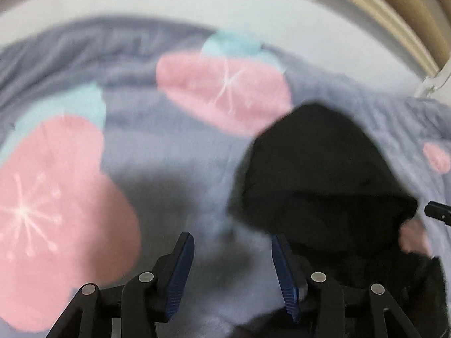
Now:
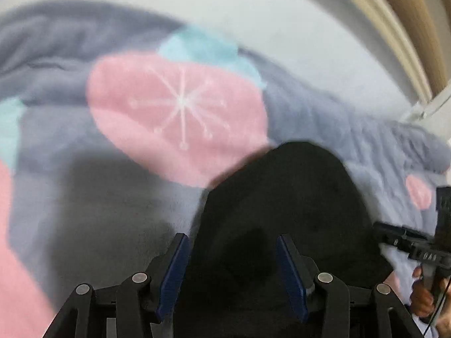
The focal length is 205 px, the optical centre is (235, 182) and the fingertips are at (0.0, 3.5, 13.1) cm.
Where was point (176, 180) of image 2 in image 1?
[229, 134]
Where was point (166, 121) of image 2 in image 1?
[217, 96]
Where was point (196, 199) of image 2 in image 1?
[244, 148]
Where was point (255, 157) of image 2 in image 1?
[284, 116]
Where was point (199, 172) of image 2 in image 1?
[246, 129]
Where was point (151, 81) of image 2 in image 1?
[203, 70]
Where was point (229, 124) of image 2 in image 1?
[263, 97]
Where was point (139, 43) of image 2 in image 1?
[186, 46]
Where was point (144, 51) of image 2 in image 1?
[191, 51]
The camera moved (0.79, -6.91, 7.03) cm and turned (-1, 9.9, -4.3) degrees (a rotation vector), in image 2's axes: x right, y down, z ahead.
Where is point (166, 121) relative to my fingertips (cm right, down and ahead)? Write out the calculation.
Match in image 1: (217, 96)
Lens distortion: too large to triangulate
Estimated depth ≈ 18.4 cm
Right of the camera ≈ -6.8 cm
Down from the camera ≈ -5.9 cm
From the fingertips = (right, down, depth) - fingertips = (-6.8, -5.9, 18.4) - (0.0, 3.5, 13.1) = (-6.8, -9.4, 5.3) cm
Between the fingers? no
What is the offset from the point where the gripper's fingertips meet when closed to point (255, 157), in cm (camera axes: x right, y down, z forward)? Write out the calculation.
Match in image 1: (284, 116)
Lens distortion: too large to triangulate
Estimated depth ≈ 23.3 cm
Right of the camera = (x - centre x) · depth / focal length = (255 - 235) · 23.3 / 205 = 2.3 cm
Down from the camera = (y - centre y) · depth / focal length = (157 - 182) · 23.3 / 205 = -2.8 cm
From the fingertips = (right, down, depth) - fingertips = (2.3, -2.8, 23.3) - (0.0, 3.5, 13.1) = (2.3, -6.3, 10.2) cm
Between the fingers? no
